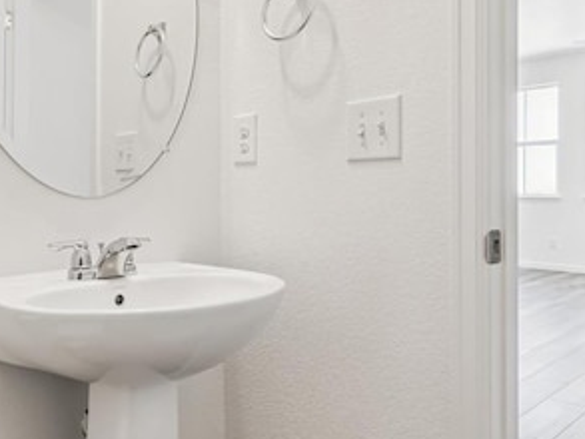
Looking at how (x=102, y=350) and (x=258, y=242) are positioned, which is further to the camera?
(x=258, y=242)

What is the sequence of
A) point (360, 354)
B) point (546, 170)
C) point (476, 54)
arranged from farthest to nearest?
point (546, 170), point (360, 354), point (476, 54)

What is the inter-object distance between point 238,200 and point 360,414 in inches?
21.9

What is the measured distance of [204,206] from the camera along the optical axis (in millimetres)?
1400

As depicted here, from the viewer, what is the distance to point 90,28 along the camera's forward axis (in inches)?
46.5

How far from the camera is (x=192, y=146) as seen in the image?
4.49 feet

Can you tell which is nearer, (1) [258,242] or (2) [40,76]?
(2) [40,76]

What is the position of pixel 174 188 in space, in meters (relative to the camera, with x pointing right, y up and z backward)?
(-0.28, 0.07, -1.33)

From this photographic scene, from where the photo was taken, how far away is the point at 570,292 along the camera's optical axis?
5613mm

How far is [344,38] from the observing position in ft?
3.84

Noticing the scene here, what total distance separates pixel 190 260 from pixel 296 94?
464 millimetres

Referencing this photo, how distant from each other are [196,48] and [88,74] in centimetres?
29

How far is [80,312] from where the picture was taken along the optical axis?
0.79 m

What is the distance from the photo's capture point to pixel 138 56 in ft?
4.16

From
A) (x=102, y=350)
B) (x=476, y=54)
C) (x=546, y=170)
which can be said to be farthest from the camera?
(x=546, y=170)

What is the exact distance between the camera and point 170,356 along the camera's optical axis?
0.88 meters

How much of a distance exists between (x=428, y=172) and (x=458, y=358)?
33 centimetres

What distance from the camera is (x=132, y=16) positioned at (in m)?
1.25

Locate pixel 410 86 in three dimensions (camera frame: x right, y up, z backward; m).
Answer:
(0.21, 0.24, -1.08)

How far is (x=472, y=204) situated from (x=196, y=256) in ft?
2.17

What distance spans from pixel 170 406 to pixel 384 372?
41 centimetres

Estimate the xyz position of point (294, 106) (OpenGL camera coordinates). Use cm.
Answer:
(0, 25, -126)

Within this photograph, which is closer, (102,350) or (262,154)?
(102,350)
